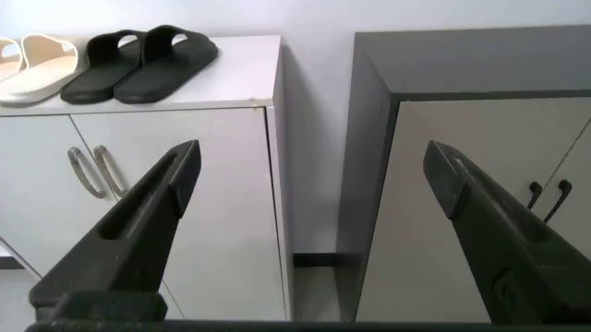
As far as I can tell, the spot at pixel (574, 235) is 69 cm from the camera.
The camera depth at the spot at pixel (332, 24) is 69 cm.
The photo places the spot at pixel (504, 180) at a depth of 57 cm.
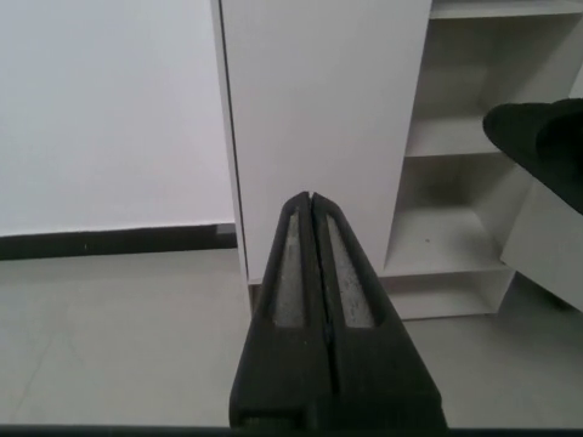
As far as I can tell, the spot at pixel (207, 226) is 99 cm from the camera.
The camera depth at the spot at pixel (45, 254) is 99 cm.
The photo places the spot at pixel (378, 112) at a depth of 59 cm.
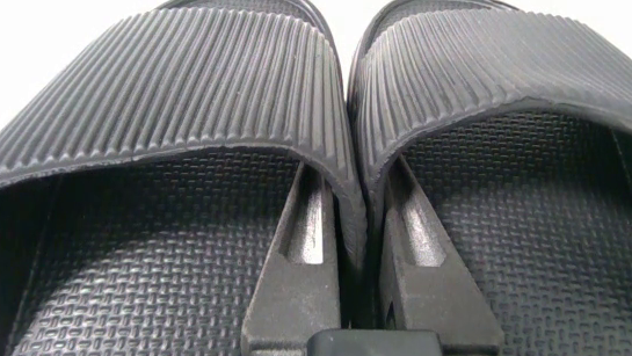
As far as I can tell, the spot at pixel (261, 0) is 15 cm from the camera.
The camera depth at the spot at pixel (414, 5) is 16 cm.
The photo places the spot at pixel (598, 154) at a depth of 11 cm.
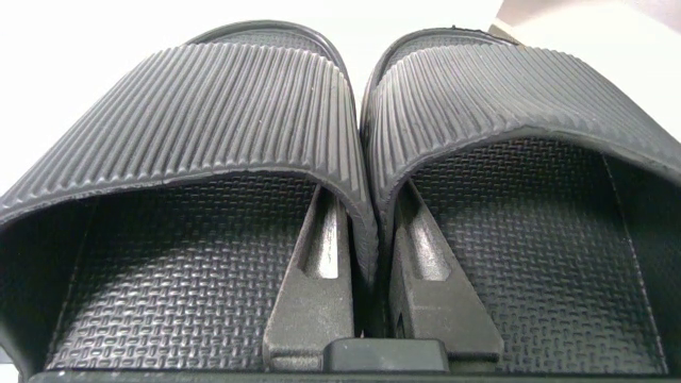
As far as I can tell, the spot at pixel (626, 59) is 32 cm from the camera.
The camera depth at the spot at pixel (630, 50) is 32 cm.
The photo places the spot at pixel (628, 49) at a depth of 32 cm.
